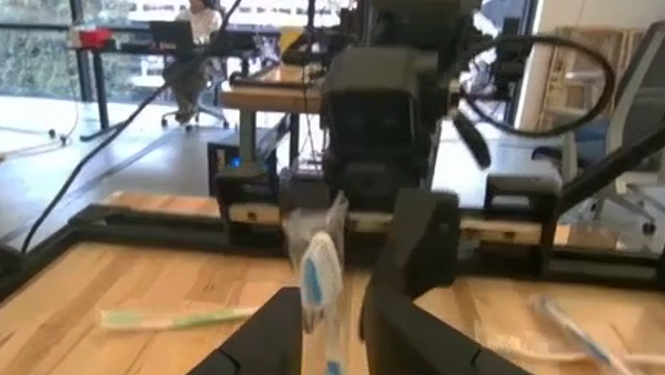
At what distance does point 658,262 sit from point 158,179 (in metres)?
2.93

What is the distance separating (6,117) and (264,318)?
201.21 inches

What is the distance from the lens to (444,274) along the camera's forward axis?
266 millimetres

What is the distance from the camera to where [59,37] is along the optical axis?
4326 millimetres

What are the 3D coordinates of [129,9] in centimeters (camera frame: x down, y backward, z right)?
(-151.0, -418.6, -172.9)

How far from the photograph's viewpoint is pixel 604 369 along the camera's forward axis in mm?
448

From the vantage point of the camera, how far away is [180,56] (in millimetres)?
3646

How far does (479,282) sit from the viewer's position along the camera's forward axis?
58.5cm

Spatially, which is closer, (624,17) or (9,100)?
(624,17)

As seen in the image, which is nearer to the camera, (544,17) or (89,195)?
(89,195)

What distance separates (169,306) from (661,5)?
4.24 meters

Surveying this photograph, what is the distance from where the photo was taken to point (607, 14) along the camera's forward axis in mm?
3762

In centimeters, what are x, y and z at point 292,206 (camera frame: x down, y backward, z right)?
(1.0, -25.9, -2.1)

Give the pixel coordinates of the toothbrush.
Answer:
(323, 283)

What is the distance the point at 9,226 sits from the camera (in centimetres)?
253.5

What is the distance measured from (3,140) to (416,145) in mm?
4395

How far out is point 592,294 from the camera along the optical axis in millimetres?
573

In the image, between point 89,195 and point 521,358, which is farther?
point 89,195
